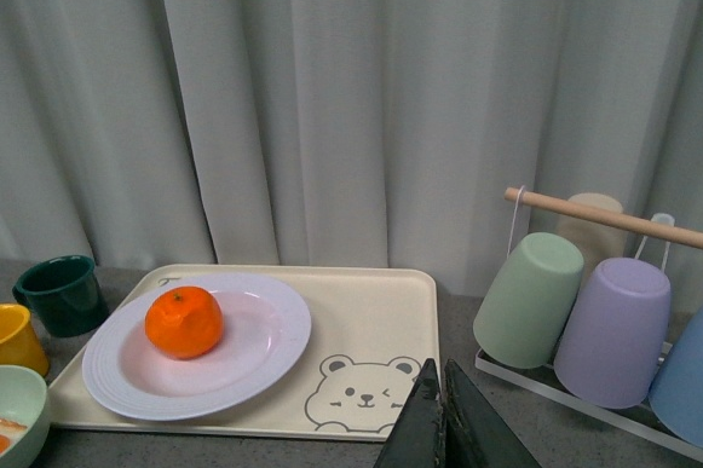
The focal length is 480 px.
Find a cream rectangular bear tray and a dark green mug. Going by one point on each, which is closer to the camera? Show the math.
Cream rectangular bear tray: pixel (375, 317), depth ~ 56.9 cm
Dark green mug: pixel (57, 288), depth ~ 50.8 cm
Compare the depths: 50.8 < 56.9
Closer to the camera: dark green mug
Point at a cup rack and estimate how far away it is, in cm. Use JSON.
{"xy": [638, 420], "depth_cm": 42.7}
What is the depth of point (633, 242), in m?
0.45
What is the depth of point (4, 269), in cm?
65.9
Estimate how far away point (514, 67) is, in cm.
47.1
